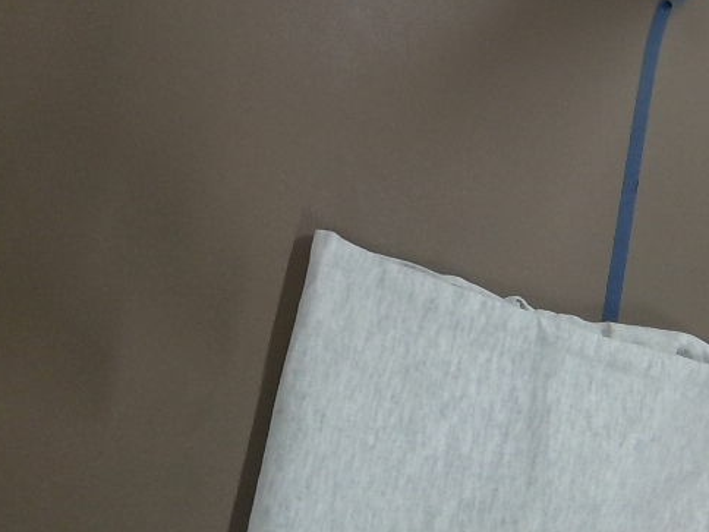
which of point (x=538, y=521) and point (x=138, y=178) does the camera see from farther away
point (x=538, y=521)
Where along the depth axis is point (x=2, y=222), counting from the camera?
19.7 centimeters
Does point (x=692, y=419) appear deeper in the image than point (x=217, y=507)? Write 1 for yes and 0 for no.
1
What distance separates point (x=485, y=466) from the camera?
27.3 centimeters
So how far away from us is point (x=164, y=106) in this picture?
22.4 centimeters
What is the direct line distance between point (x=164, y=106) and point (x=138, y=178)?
2.7 centimeters
